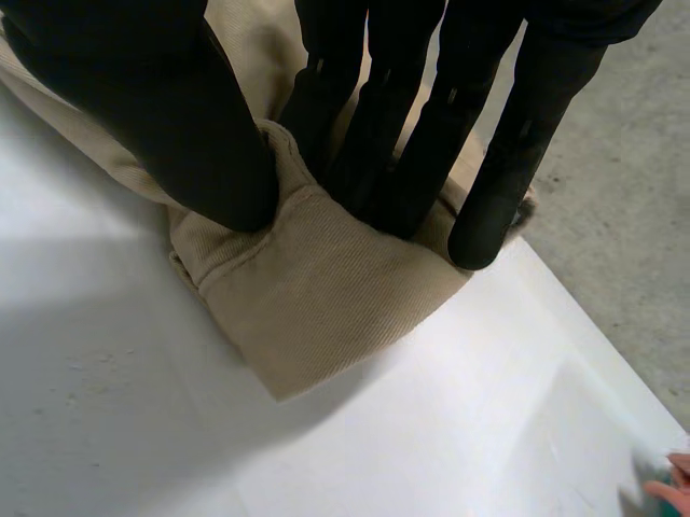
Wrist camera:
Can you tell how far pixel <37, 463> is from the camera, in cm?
8.3 centimetres
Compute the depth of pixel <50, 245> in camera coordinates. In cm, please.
11.1 centimetres
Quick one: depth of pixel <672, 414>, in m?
0.495 metres
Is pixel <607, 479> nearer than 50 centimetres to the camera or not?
yes
